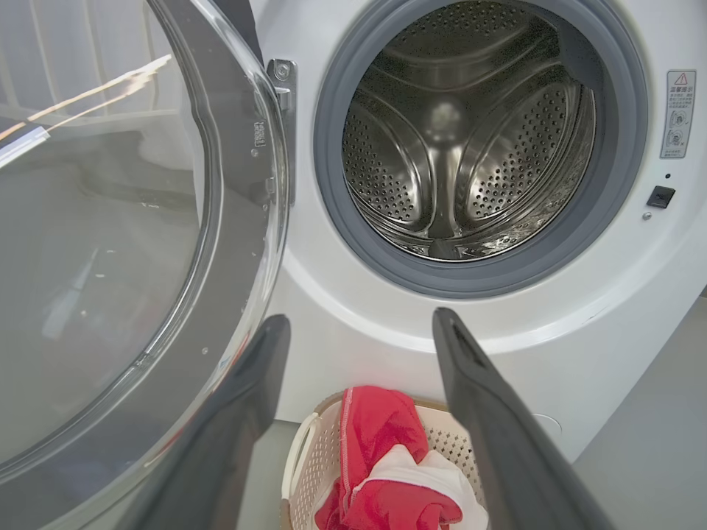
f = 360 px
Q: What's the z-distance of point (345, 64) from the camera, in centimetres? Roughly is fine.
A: 31 cm
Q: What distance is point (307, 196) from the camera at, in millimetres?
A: 372 mm
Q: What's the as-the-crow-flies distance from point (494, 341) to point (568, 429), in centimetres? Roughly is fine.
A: 20 cm
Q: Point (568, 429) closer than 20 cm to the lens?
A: No
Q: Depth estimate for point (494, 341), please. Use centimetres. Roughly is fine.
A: 43 cm
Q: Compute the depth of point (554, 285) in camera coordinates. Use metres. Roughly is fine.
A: 0.40 m
